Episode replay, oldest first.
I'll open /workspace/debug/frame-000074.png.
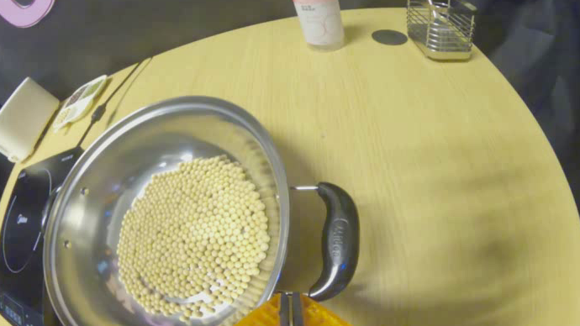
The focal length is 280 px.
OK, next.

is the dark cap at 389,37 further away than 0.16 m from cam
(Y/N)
Y.
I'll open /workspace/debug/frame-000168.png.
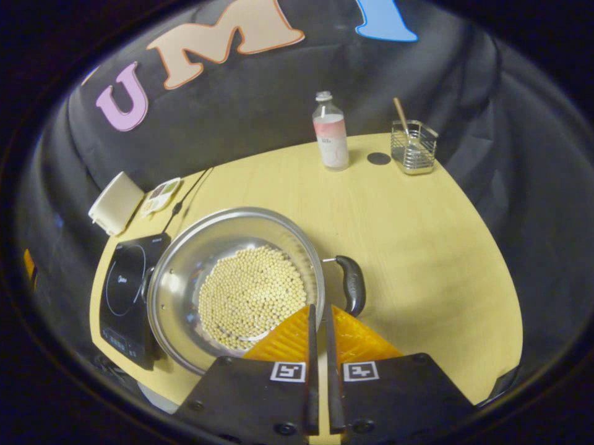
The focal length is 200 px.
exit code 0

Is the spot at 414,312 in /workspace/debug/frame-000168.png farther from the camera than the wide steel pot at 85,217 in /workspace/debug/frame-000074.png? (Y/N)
N.
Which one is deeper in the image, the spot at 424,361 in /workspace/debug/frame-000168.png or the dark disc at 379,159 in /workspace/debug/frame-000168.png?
The dark disc at 379,159 in /workspace/debug/frame-000168.png.
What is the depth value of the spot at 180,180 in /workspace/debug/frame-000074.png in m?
0.277 m.
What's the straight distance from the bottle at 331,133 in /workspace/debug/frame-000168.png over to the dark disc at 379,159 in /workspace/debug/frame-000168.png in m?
0.151 m.
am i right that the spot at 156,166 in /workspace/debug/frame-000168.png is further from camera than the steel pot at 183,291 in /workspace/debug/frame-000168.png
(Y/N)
Y.
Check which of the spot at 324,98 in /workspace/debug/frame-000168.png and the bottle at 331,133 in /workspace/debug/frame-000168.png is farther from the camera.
The bottle at 331,133 in /workspace/debug/frame-000168.png.
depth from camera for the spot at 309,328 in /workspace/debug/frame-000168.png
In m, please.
0.105 m.
